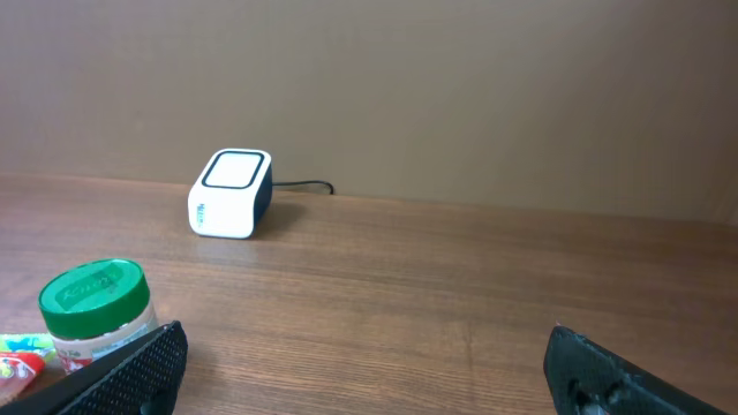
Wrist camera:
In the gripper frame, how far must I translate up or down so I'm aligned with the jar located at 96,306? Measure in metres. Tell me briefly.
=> It's 0.095 m down in the gripper's frame.
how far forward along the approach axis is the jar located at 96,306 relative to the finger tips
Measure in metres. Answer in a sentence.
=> The approach depth from the fingertips to the jar located at 96,306 is about 0.127 m.
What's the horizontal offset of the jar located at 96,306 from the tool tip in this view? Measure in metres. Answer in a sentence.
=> For the fingers to line up with the jar located at 96,306, the hand should shift 0.183 m left.
